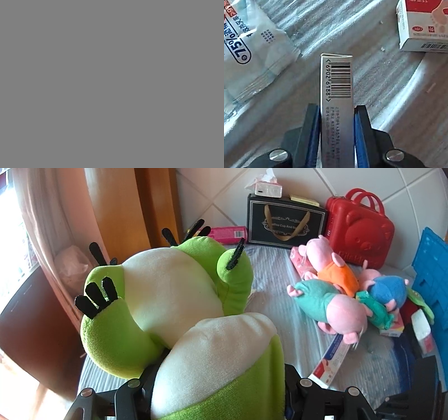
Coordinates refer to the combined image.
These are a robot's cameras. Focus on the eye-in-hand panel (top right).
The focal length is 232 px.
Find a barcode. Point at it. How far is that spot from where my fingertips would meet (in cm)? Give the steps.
Where the fingertips would meet: pixel (336, 117), depth ≈ 12.9 cm
Barcode: pixel (341, 79), depth ≈ 12.1 cm
Forward = object depth − fingertip depth = 12.1 − 12.9 = -0.8 cm
Right of the fingertips ≈ 0.2 cm
Down from the fingertips ≈ -2.3 cm
Distance = √(forward² + right² + down²) = √((-0.8)² + 0.2² + (-2.3)²) = 2.4 cm
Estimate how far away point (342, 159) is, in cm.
10.7
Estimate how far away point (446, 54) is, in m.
0.179
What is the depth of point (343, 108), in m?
0.115
